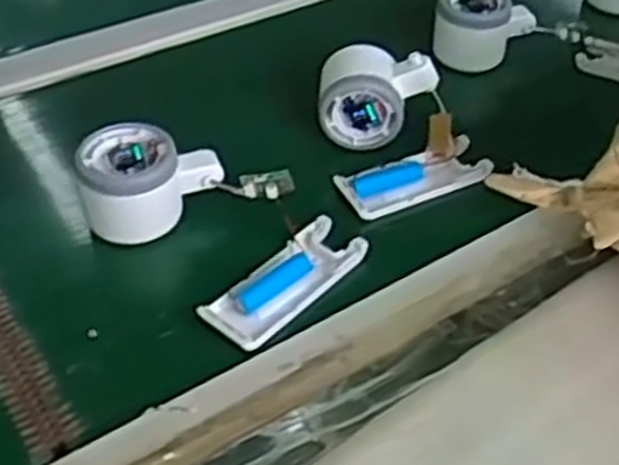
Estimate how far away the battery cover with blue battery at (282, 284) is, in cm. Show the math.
Opposite edges: (228, 339), (363, 237)
True size ≈ 10.0 cm
Apparent size = √((363 - 228)² + (339 - 237)²) = 169 px
Focal length ≈ 900 px
Distance = focal length × true size / apparent size = 900 × 10.0 / 169 = 53.3 cm
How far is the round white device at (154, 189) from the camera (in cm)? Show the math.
Opposite edges: (76, 178), (225, 178)
True size ≈ 9.2 cm
Apparent size = 225 - 76 = 149 px
Distance = focal length × true size / apparent size = 900 × 9.2 / 149 = 55.6 cm
